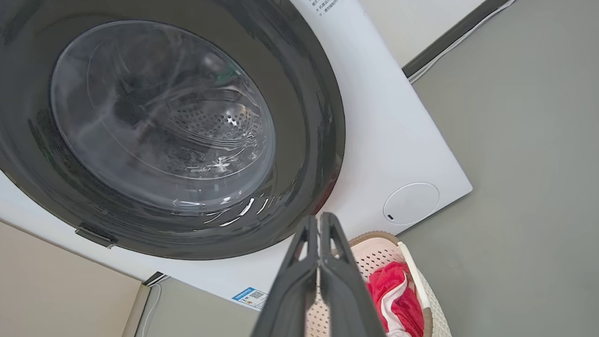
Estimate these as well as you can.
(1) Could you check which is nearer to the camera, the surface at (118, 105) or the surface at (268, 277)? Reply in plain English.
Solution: Of the surface at (118, 105) and the surface at (268, 277), the camera is closer to the surface at (118, 105).
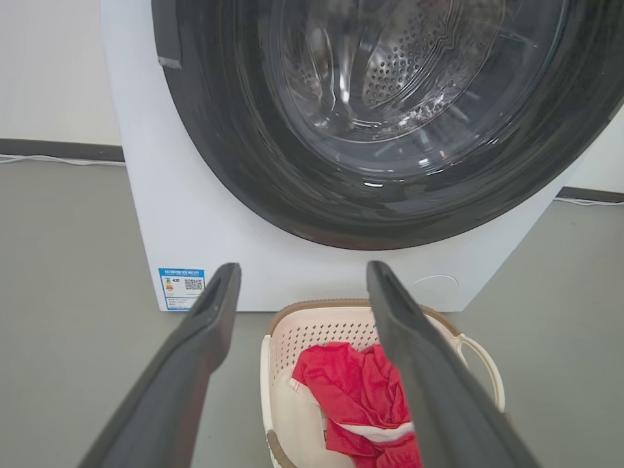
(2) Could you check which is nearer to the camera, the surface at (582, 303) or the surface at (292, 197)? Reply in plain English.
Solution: Of the surface at (582, 303) and the surface at (292, 197), the camera is closer to the surface at (292, 197).
